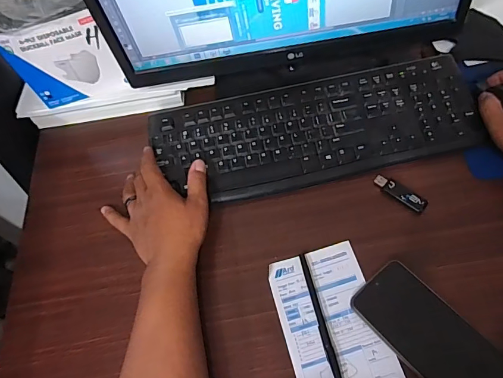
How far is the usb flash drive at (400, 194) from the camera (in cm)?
47.6
